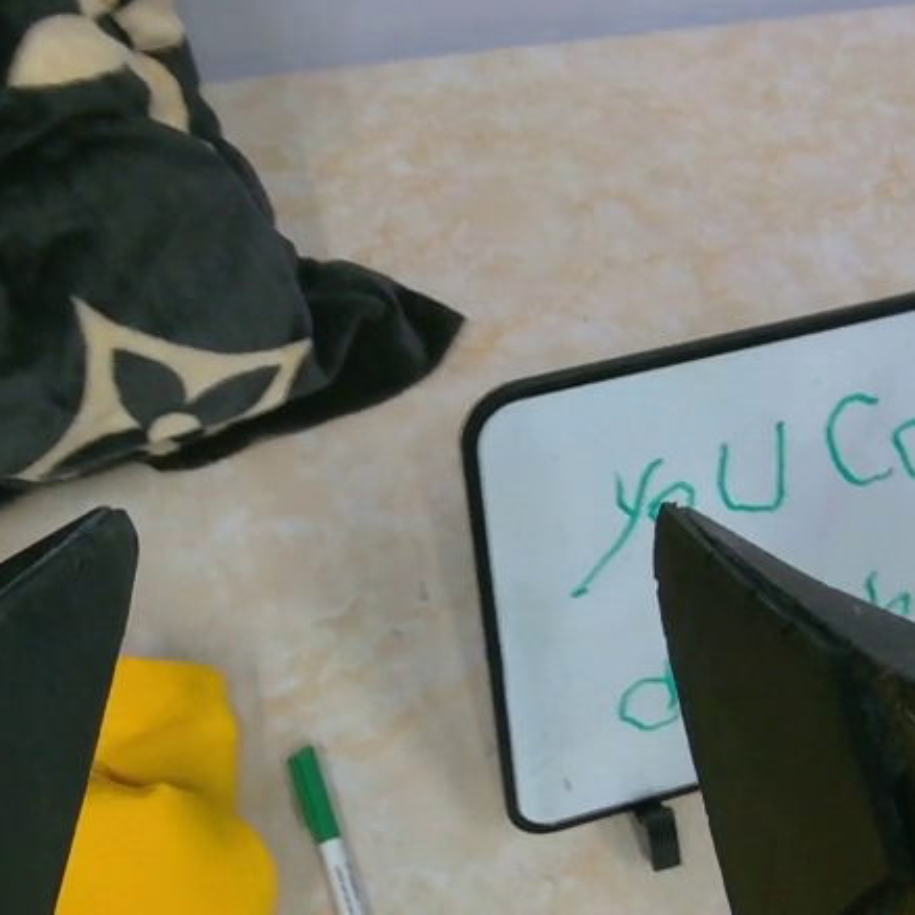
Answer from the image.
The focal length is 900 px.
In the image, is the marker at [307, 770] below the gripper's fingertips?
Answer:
Yes.
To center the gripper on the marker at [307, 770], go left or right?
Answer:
Left.
